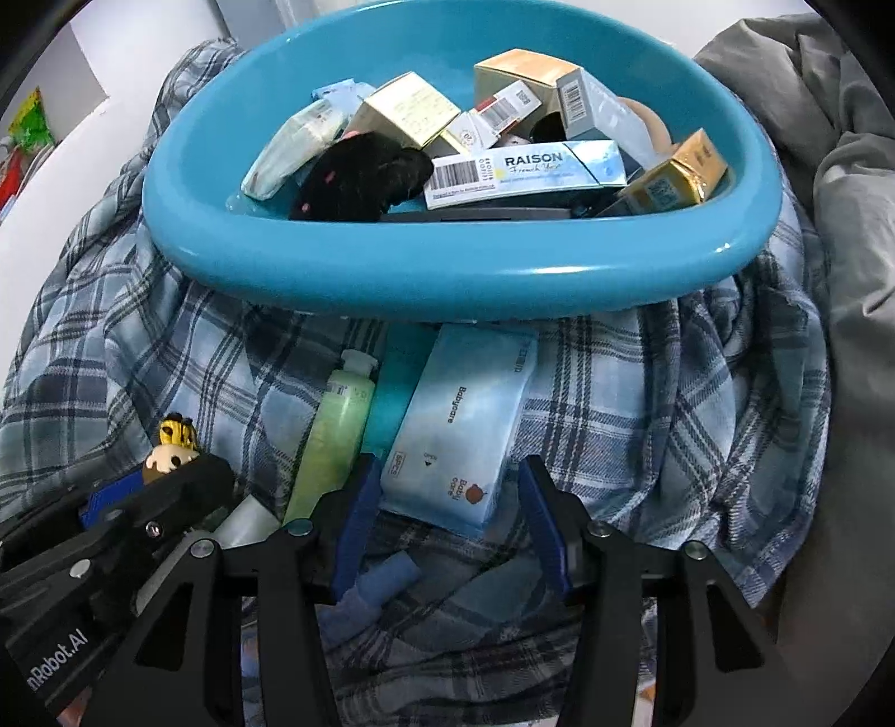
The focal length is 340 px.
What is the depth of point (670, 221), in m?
0.06
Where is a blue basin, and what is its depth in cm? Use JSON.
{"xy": [448, 274], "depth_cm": 6.3}
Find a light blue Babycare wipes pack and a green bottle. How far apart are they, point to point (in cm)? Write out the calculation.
Light blue Babycare wipes pack: pixel (462, 425), depth ≈ 12.0 cm
Green bottle: pixel (336, 431), depth ≈ 13.1 cm
Offset in the image plane ≈ 4.9 cm
Depth offset = 13.1 − 12.0 = 1.1 cm
Total distance = √(offset in the image plane² + depth offset²) = √(4.9² + 1.1²) = 5.0 cm
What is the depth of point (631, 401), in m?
0.13
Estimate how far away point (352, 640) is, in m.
0.10
